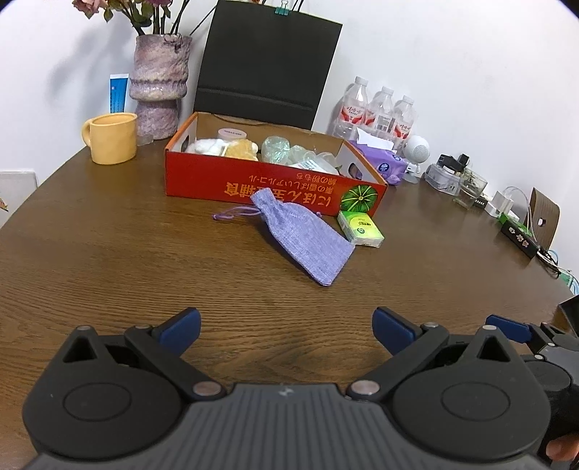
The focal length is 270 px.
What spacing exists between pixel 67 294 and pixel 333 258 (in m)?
0.290

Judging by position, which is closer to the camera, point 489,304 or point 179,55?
point 489,304

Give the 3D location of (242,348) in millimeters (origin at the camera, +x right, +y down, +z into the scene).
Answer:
(-36, 86, 208)

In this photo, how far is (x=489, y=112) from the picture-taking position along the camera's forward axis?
0.625m

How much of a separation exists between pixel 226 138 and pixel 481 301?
0.506m

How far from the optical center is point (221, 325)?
220 mm

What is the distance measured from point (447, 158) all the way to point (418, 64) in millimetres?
305

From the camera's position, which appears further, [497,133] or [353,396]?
[497,133]

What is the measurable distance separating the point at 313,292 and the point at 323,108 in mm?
526

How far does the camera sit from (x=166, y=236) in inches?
11.38

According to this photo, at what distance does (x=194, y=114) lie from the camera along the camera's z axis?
1.502 ft

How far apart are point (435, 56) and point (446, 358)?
79.5 centimetres

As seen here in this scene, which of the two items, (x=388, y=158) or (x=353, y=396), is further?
(x=388, y=158)

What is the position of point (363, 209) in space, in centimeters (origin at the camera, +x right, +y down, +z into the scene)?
(11.9, -5.3, 40.9)

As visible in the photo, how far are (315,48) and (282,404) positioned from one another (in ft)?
1.837

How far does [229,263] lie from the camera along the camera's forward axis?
0.282 metres

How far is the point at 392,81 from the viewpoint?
579mm

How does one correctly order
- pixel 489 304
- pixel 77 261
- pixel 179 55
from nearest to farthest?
pixel 77 261 < pixel 489 304 < pixel 179 55

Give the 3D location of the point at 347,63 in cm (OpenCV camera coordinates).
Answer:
(15.0, -44.3, 54.7)

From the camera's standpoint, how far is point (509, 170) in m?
0.765

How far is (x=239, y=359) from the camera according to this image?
0.653 ft

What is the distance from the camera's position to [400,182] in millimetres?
608

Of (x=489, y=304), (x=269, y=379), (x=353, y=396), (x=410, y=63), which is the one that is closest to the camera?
(x=353, y=396)
